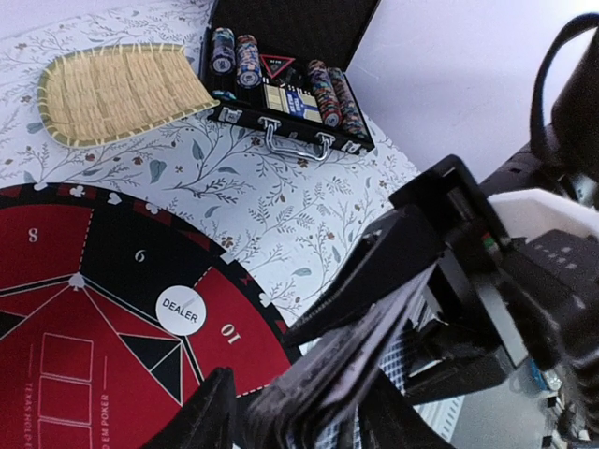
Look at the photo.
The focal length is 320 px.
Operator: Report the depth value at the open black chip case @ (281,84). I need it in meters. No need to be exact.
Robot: 0.50 m.
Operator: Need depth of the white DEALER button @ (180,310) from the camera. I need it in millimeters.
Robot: 273 mm.
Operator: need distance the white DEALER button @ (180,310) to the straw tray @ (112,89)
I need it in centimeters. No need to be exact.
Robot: 28 cm.
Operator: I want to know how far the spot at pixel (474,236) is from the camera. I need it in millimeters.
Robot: 109 mm.
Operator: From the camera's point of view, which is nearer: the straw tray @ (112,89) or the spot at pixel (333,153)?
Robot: The straw tray @ (112,89).
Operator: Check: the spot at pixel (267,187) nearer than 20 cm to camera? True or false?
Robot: False.
